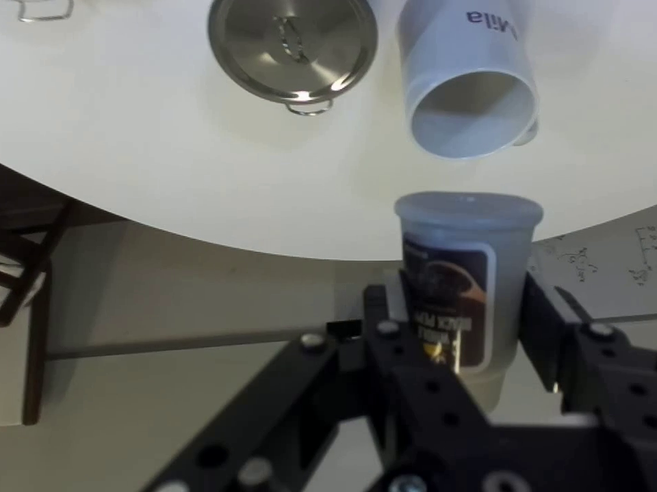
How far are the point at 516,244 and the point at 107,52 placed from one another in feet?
1.18

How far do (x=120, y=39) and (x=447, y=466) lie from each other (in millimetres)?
391

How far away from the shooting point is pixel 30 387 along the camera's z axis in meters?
1.44

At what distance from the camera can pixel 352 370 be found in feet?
0.38

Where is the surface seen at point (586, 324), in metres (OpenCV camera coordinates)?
(0.067, 0.020, 0.125)

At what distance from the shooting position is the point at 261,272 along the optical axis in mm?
1522

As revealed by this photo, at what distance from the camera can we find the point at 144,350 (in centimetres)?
149.3

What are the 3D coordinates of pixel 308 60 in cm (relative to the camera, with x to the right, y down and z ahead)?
(-1.2, -11.1, 30.3)

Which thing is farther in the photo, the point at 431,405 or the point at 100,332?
the point at 100,332

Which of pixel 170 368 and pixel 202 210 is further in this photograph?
pixel 170 368

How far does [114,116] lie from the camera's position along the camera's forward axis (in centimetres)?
44.8

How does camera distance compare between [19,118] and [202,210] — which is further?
[202,210]

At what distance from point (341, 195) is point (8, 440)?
4.507 feet

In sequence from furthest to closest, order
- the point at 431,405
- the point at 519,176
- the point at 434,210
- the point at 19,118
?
the point at 519,176
the point at 19,118
the point at 434,210
the point at 431,405

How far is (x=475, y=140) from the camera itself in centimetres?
35.5

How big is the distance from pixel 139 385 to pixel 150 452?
18.3 cm

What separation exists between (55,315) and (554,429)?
5.698 feet

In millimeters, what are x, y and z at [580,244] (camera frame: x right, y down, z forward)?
(681, -3, 1307)

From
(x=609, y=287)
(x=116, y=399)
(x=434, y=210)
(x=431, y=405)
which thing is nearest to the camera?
(x=431, y=405)

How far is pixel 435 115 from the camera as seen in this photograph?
0.35m

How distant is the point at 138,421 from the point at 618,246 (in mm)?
1362

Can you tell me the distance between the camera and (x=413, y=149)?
1.563 feet

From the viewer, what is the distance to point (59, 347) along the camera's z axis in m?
1.55
